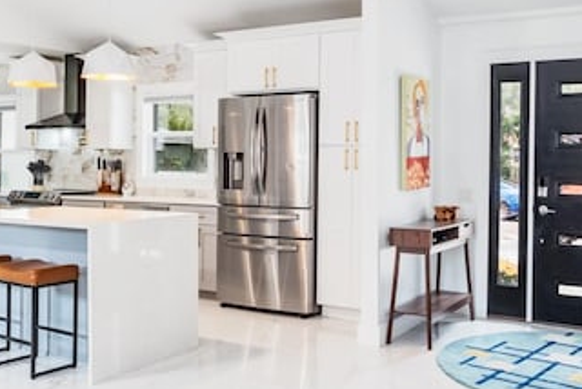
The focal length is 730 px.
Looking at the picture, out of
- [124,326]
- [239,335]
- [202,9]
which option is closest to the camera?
[124,326]

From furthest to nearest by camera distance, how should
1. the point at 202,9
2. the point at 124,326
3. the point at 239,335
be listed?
the point at 202,9
the point at 239,335
the point at 124,326

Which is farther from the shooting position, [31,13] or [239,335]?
[31,13]

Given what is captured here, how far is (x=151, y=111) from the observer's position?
7.54 meters

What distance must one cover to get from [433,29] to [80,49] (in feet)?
12.8

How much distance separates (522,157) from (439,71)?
0.99 meters

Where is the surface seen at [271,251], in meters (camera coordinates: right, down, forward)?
(-0.16, 0.46, 5.97)

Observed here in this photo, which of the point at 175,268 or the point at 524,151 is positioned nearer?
the point at 175,268

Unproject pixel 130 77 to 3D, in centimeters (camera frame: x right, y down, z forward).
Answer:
(-106, -77, 472)

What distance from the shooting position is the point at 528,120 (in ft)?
19.1

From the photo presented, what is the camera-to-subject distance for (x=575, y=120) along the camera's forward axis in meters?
5.60

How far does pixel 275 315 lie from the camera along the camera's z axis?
6006 mm

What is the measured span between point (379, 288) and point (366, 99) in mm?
1301

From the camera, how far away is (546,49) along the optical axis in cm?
572

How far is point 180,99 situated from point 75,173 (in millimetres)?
1706

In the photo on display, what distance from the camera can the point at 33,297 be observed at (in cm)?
419

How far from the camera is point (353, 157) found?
5.68m

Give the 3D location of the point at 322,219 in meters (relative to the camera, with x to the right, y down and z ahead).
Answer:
(0.25, 0.19, 5.83)

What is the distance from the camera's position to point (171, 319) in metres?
4.61

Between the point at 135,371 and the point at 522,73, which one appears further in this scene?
the point at 522,73

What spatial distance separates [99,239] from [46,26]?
406 cm

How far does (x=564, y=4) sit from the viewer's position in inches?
217

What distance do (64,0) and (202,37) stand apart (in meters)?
1.35
